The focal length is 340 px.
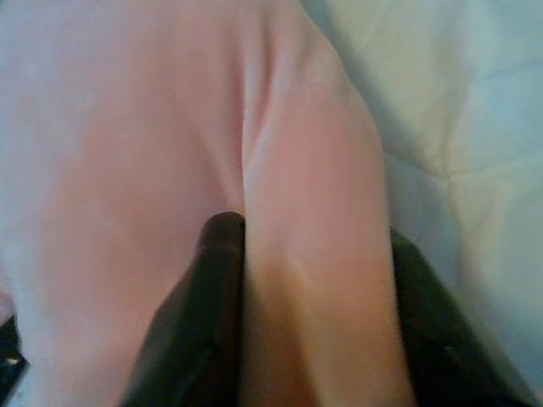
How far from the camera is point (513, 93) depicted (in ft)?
0.400

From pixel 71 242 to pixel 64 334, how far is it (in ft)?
0.083

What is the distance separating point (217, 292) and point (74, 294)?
2.19 inches

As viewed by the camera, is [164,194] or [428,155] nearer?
[164,194]

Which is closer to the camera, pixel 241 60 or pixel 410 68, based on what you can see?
pixel 241 60

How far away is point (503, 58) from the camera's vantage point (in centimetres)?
13.0

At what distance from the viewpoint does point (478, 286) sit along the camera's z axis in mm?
100

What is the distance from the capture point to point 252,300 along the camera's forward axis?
0.070 metres

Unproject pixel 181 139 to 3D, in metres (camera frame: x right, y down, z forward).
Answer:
(-0.027, -0.019, 0.104)

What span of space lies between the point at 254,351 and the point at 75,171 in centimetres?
7.8

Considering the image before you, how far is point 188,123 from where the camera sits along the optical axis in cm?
10.5

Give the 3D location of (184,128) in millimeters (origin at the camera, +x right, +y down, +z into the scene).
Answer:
(-26, -22, 105)

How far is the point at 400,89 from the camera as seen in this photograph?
5.67 inches

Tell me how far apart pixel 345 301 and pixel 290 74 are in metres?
0.064

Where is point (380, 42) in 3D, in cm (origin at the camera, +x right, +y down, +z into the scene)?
(4.9, -7.1, 15.4)

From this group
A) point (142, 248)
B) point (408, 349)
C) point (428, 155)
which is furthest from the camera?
point (428, 155)

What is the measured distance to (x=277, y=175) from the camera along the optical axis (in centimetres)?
8.5

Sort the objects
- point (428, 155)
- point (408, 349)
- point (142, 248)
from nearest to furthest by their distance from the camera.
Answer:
point (408, 349)
point (142, 248)
point (428, 155)

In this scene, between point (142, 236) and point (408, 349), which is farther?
point (142, 236)

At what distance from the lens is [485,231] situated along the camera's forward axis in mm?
109

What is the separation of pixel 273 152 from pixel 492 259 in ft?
0.240

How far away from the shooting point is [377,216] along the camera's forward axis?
77 mm
